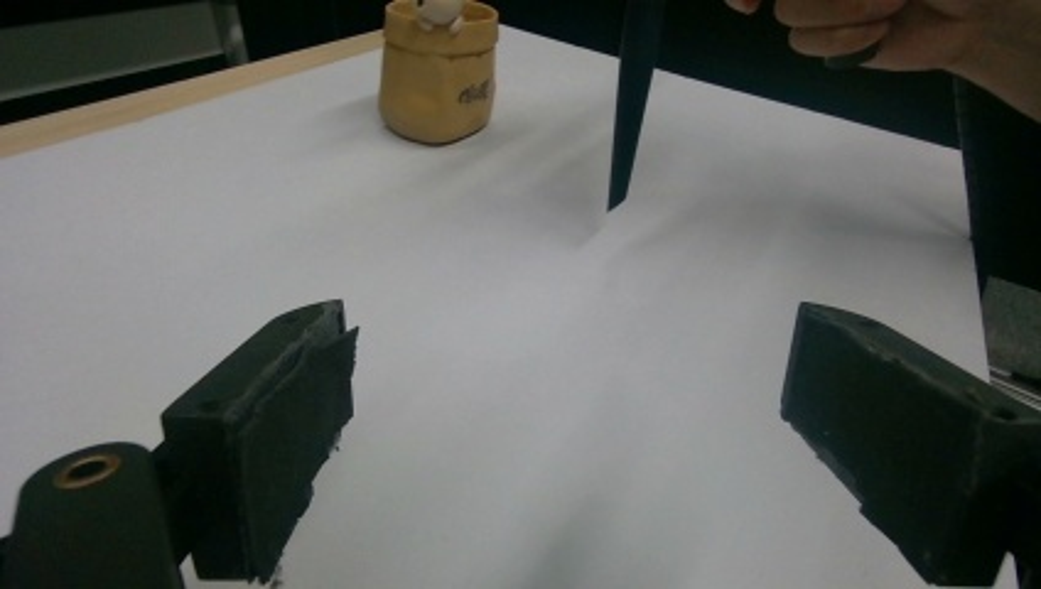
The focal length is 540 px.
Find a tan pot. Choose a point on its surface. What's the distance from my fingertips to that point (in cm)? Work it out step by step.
Where the fingertips would meet: pixel (565, 330), depth ≈ 11.4 cm
Tan pot: pixel (438, 65), depth ≈ 33.4 cm
Forward = object depth − fingertip depth = 33.4 − 11.4 = 22.0 cm
Right of the fingertips ≈ -6.1 cm
Down from the fingertips ≈ -15.2 cm
Total distance = √(forward² + right² + down²) = √(22.0² + (-6.1)² + (-15.2)²) = 27.4 cm
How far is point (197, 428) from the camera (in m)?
0.06
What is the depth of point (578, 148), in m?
0.39
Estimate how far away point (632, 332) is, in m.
0.25
